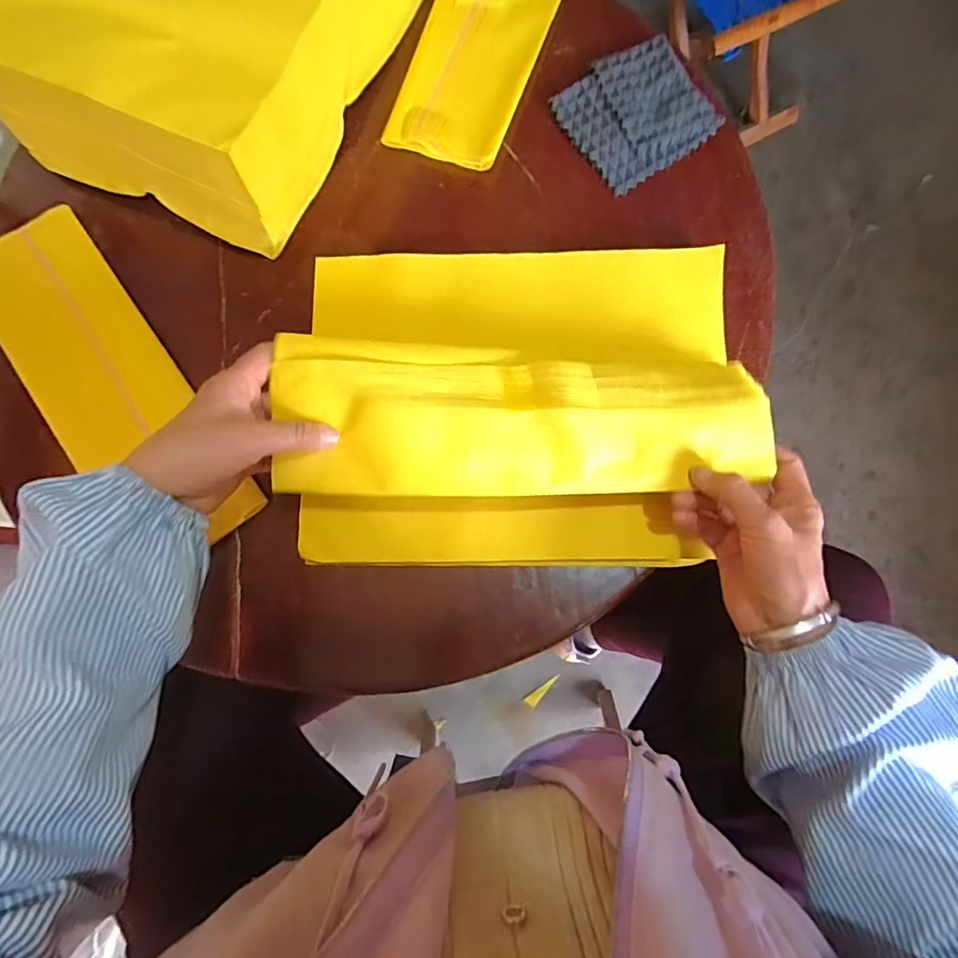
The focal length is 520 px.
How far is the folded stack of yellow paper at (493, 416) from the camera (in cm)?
37.8
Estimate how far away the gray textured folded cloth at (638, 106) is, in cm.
49.3
